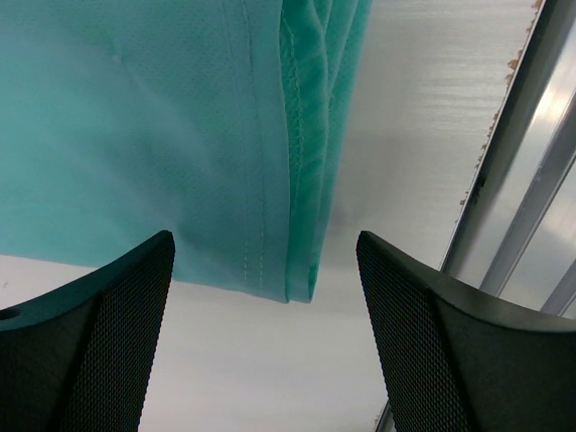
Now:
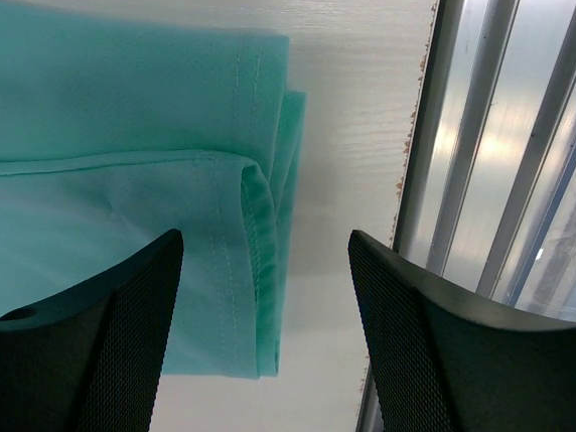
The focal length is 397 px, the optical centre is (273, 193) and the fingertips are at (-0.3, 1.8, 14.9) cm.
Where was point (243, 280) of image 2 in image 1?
[277, 171]
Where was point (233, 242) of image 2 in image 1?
[267, 113]
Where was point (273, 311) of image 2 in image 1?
[313, 222]
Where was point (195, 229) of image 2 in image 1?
[218, 92]
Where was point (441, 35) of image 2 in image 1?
out of view
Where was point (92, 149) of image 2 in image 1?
out of view
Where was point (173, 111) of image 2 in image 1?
out of view
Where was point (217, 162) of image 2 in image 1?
out of view
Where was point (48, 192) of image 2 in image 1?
[34, 18]
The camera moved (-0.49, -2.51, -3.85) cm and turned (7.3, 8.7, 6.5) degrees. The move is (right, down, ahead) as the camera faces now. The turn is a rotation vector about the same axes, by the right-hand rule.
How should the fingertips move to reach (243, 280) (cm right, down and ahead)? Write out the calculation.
Same point in image 1: (277, 171)
Lens distortion: small
With the camera's turn undone = (277, 171) rotated by (-7.3, -8.7, -6.5) degrees = (217, 225)
Disparity in y = 225 - 280 = -55 px
Pixels from centre = 225 - 193 = 32 px
Depth = (focal length * move down - pixels from centre * move ahead) / disparity = (397 * (-2.51) - 32 * (-3.85)) / (-55) = (-996.47 - (-123.2)) / (-55) = -873.27 / (-55) = 15.9 cm
Right of the camera = (x - centre x) * depth / focal length = (243 - 273) * 15.9 / 397 = -1.2 cm
Down from the camera = (y - centre y) * depth / focal length = (280 - 193) * 15.9 / 397 = 3.5 cm
From the fingertips = (right, down, depth) - fingertips = (-1.2, 3.5, 15.9) - (-0.3, 1.8, 14.9) = (-0.9, 1.7, 1.0) cm
Between the fingers? no
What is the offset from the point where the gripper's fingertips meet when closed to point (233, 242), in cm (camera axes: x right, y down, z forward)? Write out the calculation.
Same point in image 1: (267, 113)
Lens distortion: small
With the camera's turn undone = (267, 113) rotated by (-7.3, -8.7, -6.5) degrees = (201, 168)
Disparity in y = 168 - 242 = -74 px
Pixels from centre = 168 - 193 = -25 px
Depth = (focal length * move down - pixels from centre * move ahead) / disparity = (397 * (-2.51) - (-25) * (-3.85)) / (-74) = (-996.47 - 96.25) / (-74) = -1092.72 / (-74) = 14.8 cm
Right of the camera = (x - centre x) * depth / focal length = (233 - 273) * 14.8 / 397 = -1.5 cm
Down from the camera = (y - centre y) * depth / focal length = (242 - 193) * 14.8 / 397 = 1.8 cm
From the fingertips = (right, down, depth) - fingertips = (-1.5, 1.8, 14.8) - (-0.3, 1.8, 14.9) = (-1.2, 0.0, -0.1) cm
Between the fingers? yes
